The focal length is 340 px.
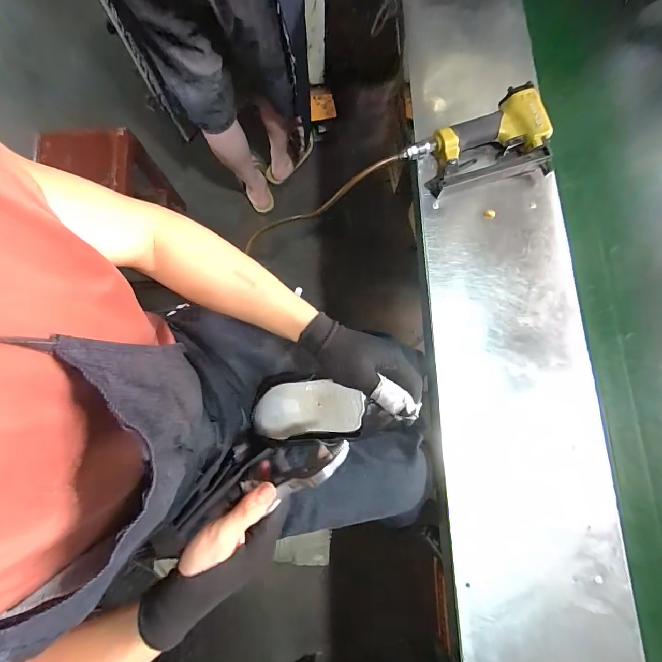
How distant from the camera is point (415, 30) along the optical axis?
3.741 ft

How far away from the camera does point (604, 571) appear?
42.9cm

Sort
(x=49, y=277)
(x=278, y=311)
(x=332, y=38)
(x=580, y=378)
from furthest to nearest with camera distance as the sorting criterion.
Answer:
(x=332, y=38), (x=580, y=378), (x=278, y=311), (x=49, y=277)

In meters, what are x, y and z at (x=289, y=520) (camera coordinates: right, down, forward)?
(-0.056, 0.253, 0.448)

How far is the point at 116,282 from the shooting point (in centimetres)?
30.5

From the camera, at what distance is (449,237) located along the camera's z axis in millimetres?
530

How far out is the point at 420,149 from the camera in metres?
0.530

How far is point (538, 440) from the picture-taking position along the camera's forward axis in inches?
18.11

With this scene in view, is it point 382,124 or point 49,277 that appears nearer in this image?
point 49,277

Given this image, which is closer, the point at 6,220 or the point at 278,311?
the point at 6,220

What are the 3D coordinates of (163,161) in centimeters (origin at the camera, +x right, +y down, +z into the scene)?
(-74.8, -75.3, 150.4)

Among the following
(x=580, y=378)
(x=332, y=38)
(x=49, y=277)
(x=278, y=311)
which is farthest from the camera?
(x=332, y=38)

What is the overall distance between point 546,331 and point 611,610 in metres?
0.358

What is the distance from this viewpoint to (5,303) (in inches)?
8.20

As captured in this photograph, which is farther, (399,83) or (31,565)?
(399,83)

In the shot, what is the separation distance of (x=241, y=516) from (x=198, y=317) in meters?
0.352

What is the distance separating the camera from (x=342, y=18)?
3.926 ft

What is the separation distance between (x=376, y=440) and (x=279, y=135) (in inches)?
42.01

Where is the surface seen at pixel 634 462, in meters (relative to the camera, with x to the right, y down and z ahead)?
(0.448, 0.196, 0.498)

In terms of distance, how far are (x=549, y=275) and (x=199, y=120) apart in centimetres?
91.9

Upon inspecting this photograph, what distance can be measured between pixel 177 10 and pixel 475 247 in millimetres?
729

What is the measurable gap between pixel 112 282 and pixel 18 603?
225 millimetres

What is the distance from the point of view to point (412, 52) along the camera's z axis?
1.208m
